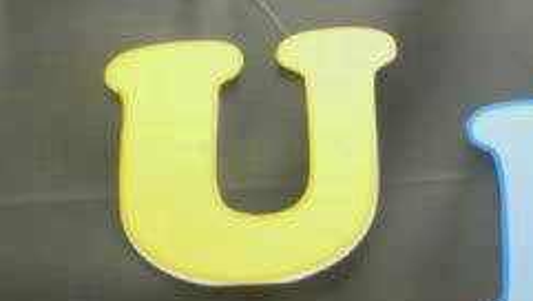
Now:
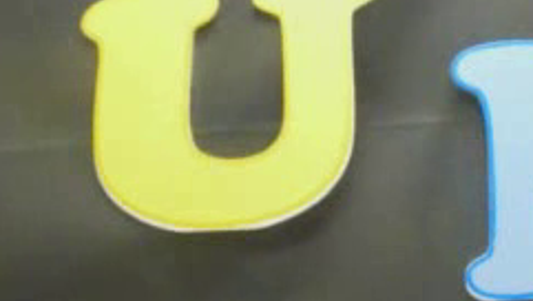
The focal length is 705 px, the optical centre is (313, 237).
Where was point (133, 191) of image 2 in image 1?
[161, 245]
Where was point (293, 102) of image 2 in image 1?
[318, 161]
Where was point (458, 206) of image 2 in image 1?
[474, 260]
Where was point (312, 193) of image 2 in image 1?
[337, 250]
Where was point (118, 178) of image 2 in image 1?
[145, 231]
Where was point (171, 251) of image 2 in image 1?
out of view
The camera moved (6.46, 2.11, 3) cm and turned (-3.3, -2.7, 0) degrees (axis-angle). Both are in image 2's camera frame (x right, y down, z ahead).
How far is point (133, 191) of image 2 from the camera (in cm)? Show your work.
In image 1: (161, 245)
Lens distortion: too large to triangulate
Estimated depth ≈ 78.6 cm
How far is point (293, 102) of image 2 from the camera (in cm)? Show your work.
In image 1: (318, 161)
Lens distortion: too large to triangulate
Estimated depth ≈ 78.0 cm
